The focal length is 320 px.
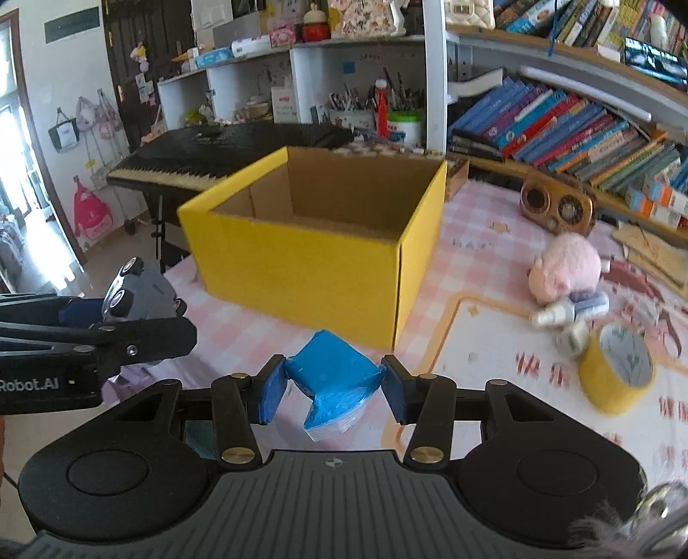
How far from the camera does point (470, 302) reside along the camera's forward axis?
33.6cm

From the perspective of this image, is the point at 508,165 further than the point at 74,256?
No

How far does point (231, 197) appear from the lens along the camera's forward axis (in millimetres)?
372

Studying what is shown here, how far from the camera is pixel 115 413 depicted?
6.3 centimetres

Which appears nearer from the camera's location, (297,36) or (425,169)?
(425,169)

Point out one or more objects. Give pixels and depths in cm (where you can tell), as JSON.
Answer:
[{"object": "box", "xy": [317, 266], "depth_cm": 26.5}, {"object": "pink checked tablecloth", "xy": [486, 258], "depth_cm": 39.5}, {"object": "wooden radio", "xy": [554, 206], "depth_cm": 41.0}, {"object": "pink plush pig", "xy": [563, 271], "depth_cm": 27.9}, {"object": "yellow tape roll", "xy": [615, 370]}, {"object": "blue tissue pack", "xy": [333, 378], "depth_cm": 12.2}]

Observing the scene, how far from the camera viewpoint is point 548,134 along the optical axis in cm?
51.9

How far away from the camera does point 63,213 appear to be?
171.5 centimetres

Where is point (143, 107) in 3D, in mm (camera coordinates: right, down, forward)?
(-1241, -1178, 1608)

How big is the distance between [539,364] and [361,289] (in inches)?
7.63

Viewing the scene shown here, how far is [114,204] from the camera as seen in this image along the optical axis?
203.0 cm

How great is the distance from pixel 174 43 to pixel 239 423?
1.88 m

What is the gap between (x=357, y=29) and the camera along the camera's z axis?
1.710ft

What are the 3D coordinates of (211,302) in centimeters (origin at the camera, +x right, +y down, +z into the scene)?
(-14.5, 1.9, 36.8)

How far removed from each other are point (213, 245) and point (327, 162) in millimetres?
213

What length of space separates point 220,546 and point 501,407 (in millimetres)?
71

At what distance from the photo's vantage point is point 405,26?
1.703ft

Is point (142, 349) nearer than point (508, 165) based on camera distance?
Yes
